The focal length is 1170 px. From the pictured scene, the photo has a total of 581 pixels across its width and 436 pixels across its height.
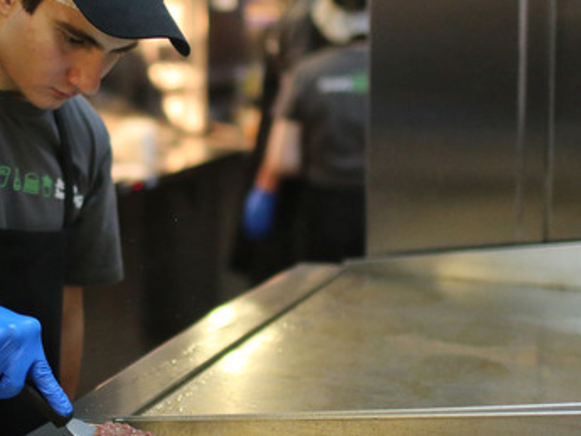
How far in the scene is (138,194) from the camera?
4.43m

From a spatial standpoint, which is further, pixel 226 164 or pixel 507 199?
pixel 226 164

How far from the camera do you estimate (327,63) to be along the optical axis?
156 inches

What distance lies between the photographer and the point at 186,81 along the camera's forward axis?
7095 millimetres

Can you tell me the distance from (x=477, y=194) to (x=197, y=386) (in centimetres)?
110

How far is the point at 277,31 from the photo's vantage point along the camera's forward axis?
14.8ft

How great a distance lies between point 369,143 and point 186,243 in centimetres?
240

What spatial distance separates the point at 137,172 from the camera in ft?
15.3

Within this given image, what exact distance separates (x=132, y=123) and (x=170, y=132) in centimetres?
94

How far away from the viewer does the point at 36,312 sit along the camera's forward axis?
1.72 m

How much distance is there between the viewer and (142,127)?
4966mm

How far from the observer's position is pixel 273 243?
4434 mm

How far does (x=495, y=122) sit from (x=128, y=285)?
0.89 m

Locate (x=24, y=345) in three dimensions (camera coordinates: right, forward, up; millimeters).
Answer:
(-311, 1354, -150)

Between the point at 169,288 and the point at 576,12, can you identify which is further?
the point at 169,288

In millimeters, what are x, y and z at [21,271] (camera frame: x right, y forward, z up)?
(-387, 1662, -77)

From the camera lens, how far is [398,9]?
8.61ft

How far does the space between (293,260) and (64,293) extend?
2.47 m

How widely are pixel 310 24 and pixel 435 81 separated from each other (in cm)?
162

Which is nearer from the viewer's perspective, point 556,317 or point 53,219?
point 53,219

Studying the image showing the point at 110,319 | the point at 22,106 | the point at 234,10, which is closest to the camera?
the point at 22,106

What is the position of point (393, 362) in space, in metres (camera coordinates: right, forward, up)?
(0.16, 1.87, -0.23)

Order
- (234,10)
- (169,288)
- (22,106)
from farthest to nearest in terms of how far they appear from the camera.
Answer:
(234,10)
(169,288)
(22,106)
